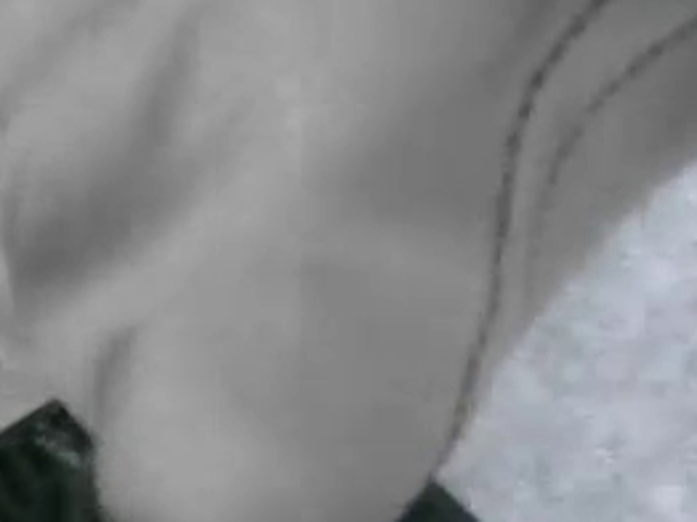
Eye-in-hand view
Input: 60 mm — is the point at (693, 83) closer than that to the camera?
Output: no
Input: Which of these is closer to the viewer: the point at (637, 376) or the point at (78, 515)?
Output: point at (78, 515)
Input: How far does the point at (9, 486) lie from the point of view of this shot, in millimetres? A rough figure will do.
Output: 111
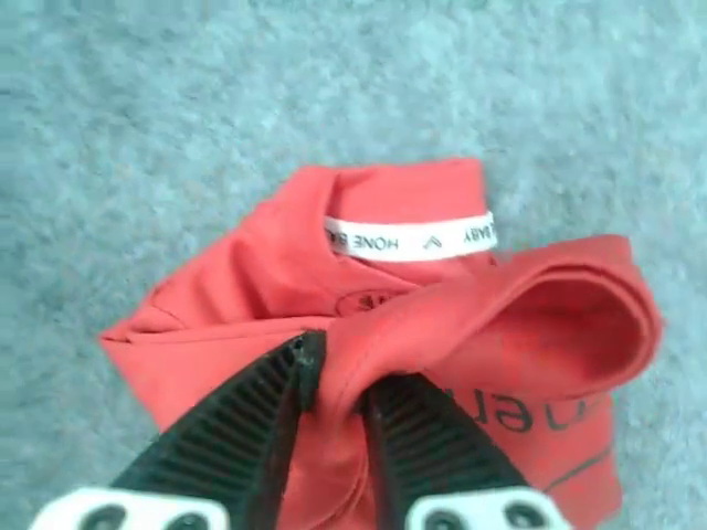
Input: 100 mm — is the point at (85, 455) closer than that to the camera?
Output: no
Input: Which of these is closer to the viewer: the point at (76, 43) or the point at (465, 468)?
Output: point at (465, 468)
Input: How far does the point at (132, 304) lie from the point of view of this shot, in millimetres? A rough figure will do.
Output: 164
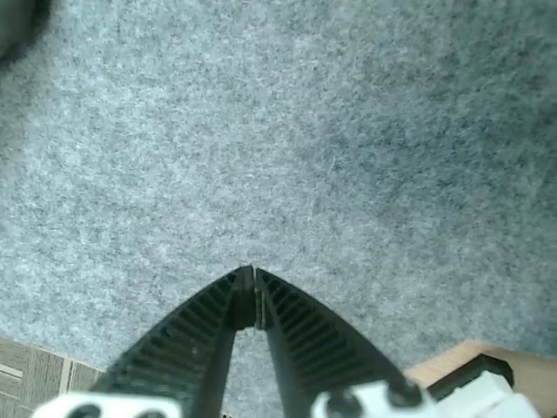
Input: 150 mm — is the point at (419, 361) closer than that to the camera?
Output: no
Input: Which of these is closer to the viewer: the point at (524, 20) or the wooden strip located at (447, 360)?
Output: point at (524, 20)
Input: How far does the point at (209, 297) lie from the point of view of this shot, in millimetres? A rough figure will do.
Output: 115
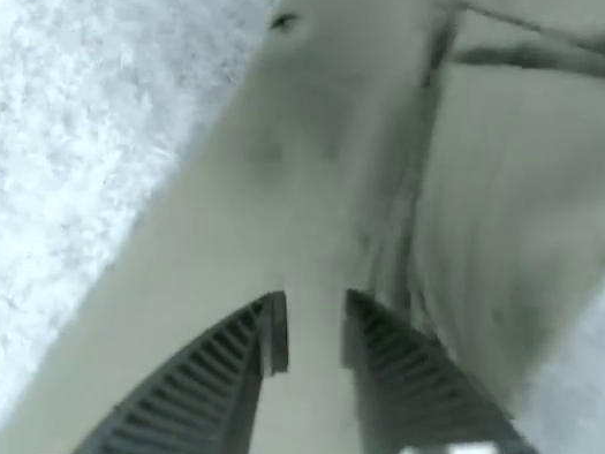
Input: 110 mm — is the point at (119, 156) closer than that to the camera?
Output: no
Input: How far does the olive shirt located at (527, 171) lie from the point of view of this shot, in millimetres? A rough figure will do.
Output: 153
